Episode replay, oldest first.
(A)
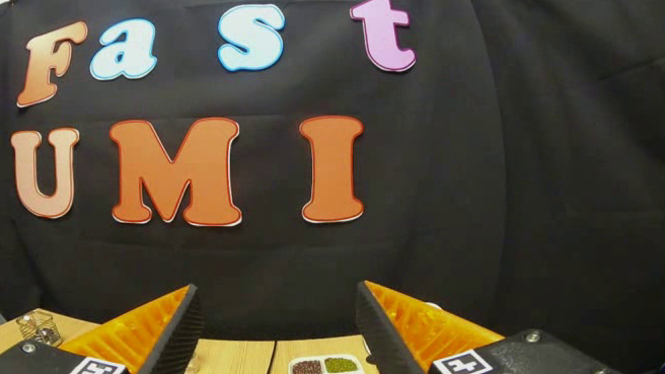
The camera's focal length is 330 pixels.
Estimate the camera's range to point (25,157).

62.6 centimetres

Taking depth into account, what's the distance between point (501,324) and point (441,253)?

37.8 centimetres

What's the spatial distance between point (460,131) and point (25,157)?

129.3 centimetres

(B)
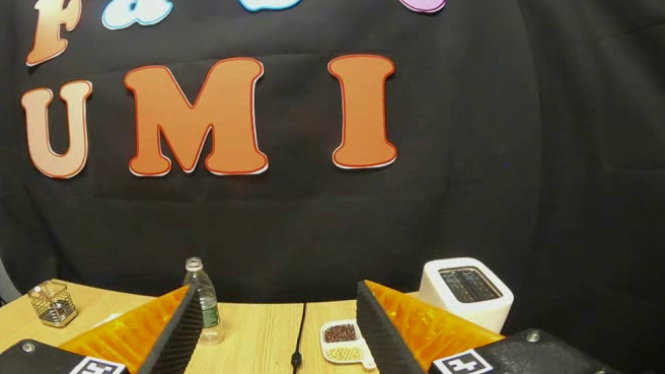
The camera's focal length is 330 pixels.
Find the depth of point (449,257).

82.1 centimetres

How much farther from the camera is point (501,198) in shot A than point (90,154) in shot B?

24.0 centimetres

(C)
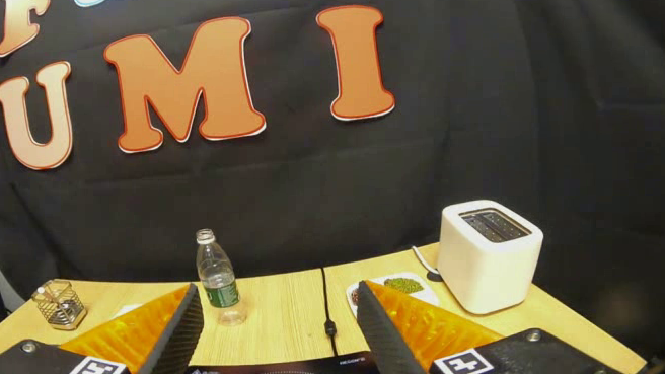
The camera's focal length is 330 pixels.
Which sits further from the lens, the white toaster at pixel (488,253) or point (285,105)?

point (285,105)

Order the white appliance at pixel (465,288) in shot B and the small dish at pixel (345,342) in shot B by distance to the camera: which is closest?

the white appliance

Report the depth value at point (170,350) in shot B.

9.3 centimetres

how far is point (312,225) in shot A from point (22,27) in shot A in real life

127.6 centimetres

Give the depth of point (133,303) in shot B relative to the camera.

64.4 centimetres

